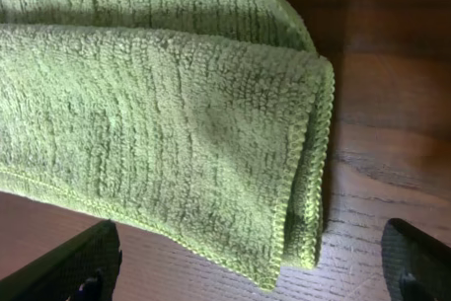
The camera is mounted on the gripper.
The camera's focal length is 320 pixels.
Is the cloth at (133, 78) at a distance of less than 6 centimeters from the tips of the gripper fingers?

nope

